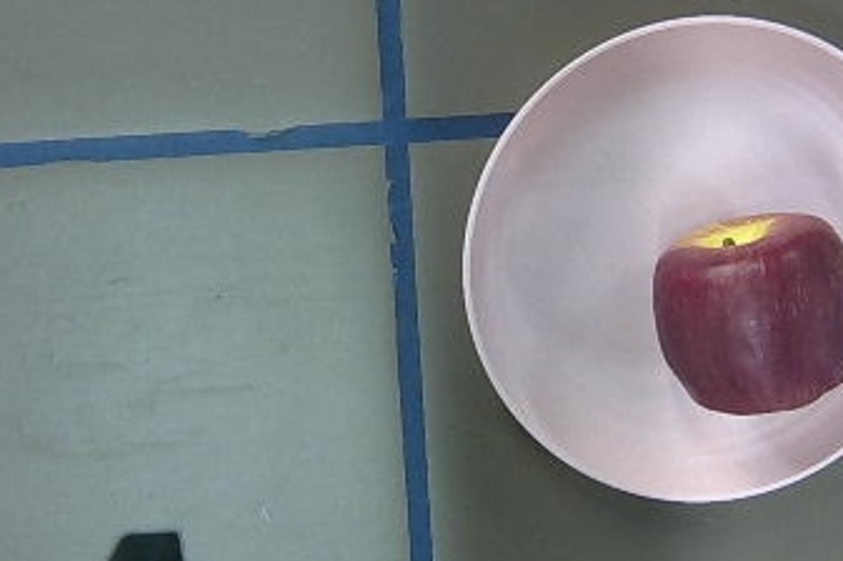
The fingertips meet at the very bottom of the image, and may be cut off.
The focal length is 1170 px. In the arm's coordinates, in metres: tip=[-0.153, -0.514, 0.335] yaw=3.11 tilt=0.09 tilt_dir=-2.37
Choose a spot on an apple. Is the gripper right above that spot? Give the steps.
Apple: pixel (756, 296)
Spot straight below the gripper: (449, 251)
Offset right in the image ≈ 0.107 m
Offset up in the image ≈ -0.009 m
Image right, in the arm's axes = (cos(yaw), sin(yaw)) = (cos(3.11), sin(3.11)) = (-1.000, 0.032)
Image up, in the arm's axes = (-sin(yaw), cos(yaw)) = (-0.032, -1.000)
Move = offset right × image right + offset up × image up = 0.107 × (-1.000, 0.032) + (-0.009) × (-0.032, -1.000) = (-0.107, 0.012) m
Goal = tip + move = (-0.153, -0.514) + (-0.107, 0.012) = (-0.260, -0.502) m
Distance to move = √((-0.107)² + 0.012²) = 0.108 m
Lined up (within 0.02 m)? 0.108 ≥ 0.02, so no
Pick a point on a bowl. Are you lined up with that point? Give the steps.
Bowl: pixel (684, 126)
Spot straight below the gripper: (449, 251)
Offset right in the image ≈ 0.096 m
Offset up in the image ≈ 0.050 m
Image right, in the arm's axes = (cos(yaw), sin(yaw)) = (cos(3.11), sin(3.11)) = (-1.000, 0.032)
Image up, in the arm's axes = (-sin(yaw), cos(yaw)) = (-0.032, -1.000)
Move = offset right × image right + offset up × image up = 0.096 × (-1.000, 0.032) + 0.050 × (-0.032, -1.000) = (-0.098, -0.047) m
Goal = tip + move = (-0.153, -0.514) + (-0.098, -0.047) = (-0.251, -0.561) m
Distance to move = √((-0.098)² + (-0.047)²) = 0.109 m
Lined up (within 0.02 m)? 0.109 ≥ 0.02, so no
